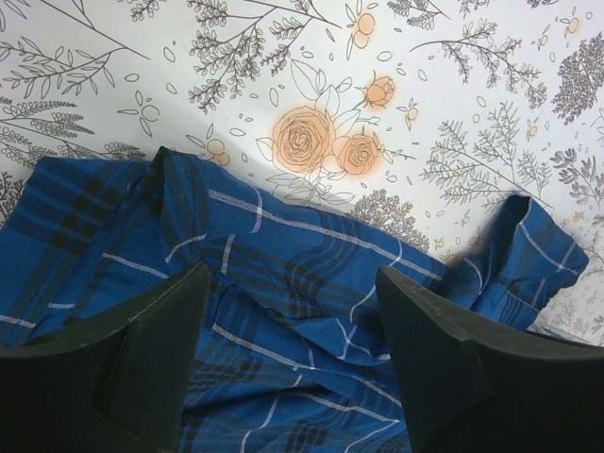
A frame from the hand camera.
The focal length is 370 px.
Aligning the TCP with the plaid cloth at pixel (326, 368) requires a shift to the right.
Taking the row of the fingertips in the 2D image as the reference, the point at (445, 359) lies below it.
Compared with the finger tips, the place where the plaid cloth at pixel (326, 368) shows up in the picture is lower.
